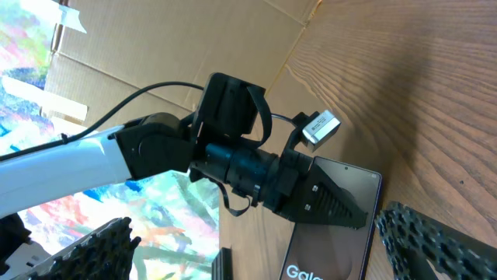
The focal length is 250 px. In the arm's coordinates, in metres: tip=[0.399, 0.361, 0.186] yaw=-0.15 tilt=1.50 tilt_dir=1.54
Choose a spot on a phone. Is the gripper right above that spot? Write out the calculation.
Phone: at (328, 248)
Going straight down, the gripper lands: below the picture
Offset right in the picture ≈ -0.094 m
Offset up in the picture ≈ 0.104 m
Picture right, in the arm's axes = (cos(yaw), sin(yaw)) = (cos(-0.15), sin(-0.15)) = (0.989, -0.149)
Picture up, in the arm's axes = (-sin(yaw), cos(yaw)) = (0.149, 0.989)
Move = offset right · picture right + offset up · picture up = -0.094 · (0.989, -0.149) + 0.104 · (0.149, 0.989) = (-0.077, 0.117) m
New position = tip + move = (0.399, 0.361) + (-0.077, 0.117) = (0.322, 0.478) m
Distance to move = √((-0.077)² + 0.117²) = 0.140 m
Lined up (within 0.02 m)? 0.140 ≥ 0.02, so no
